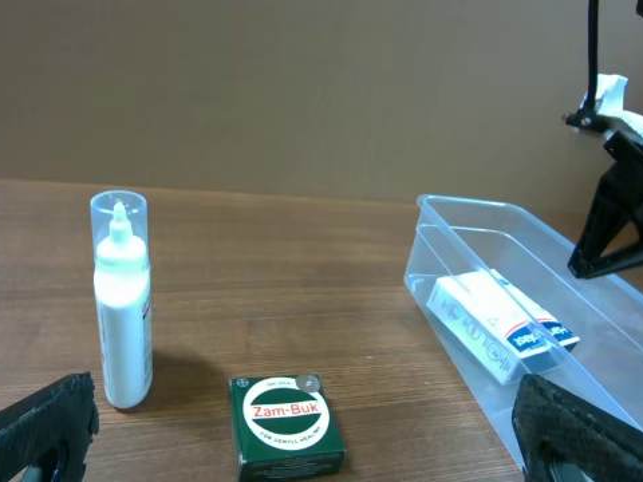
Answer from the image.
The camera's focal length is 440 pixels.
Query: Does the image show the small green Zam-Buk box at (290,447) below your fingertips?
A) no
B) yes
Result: B
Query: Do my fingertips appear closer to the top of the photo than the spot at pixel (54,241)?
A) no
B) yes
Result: A
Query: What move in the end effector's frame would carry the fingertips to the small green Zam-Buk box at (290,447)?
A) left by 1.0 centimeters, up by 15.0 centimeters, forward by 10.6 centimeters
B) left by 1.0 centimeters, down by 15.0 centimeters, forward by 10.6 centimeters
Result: B
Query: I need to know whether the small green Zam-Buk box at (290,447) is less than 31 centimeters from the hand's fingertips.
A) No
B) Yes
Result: B
